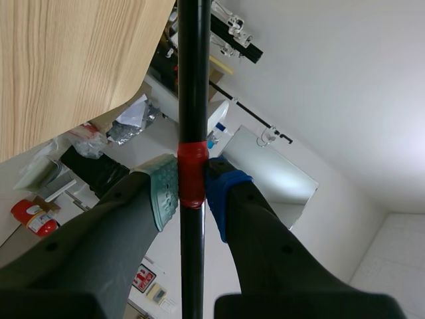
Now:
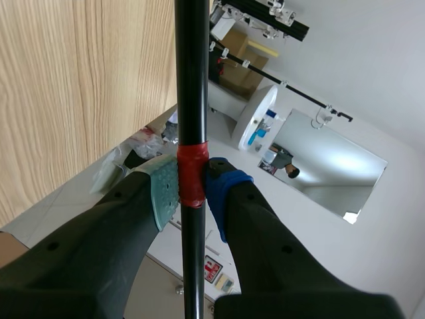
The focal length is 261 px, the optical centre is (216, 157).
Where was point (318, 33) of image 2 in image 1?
[270, 59]
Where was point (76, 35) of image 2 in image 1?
[14, 17]
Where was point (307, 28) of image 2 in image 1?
[261, 52]
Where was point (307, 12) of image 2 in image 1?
[263, 39]
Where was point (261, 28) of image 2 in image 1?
[220, 44]
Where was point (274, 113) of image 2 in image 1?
[223, 127]
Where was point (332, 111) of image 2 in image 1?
[275, 132]
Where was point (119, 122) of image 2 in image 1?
[56, 114]
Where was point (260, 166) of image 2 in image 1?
hidden
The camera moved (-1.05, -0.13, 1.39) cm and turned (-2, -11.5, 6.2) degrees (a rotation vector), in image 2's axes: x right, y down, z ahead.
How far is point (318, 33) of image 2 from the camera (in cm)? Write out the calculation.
In image 1: (270, 59)
Lens distortion: small
Corrected for the turn = (270, 59) rotated by (2, 11.5, -6.2) degrees = (316, 33)
Shift in x = 316 − 318 = -2 px, too small to triangulate
Depth by eye ≈ 159.9 cm
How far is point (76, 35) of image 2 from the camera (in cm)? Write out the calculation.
In image 1: (14, 17)
Lens distortion: small
Corrected for the turn = (14, 17) rotated by (2, 11.5, -6.2) degrees = (73, 41)
Shift in y = 41 − 35 = 6 px, too small to triangulate
Depth by eye ≈ 20.8 cm
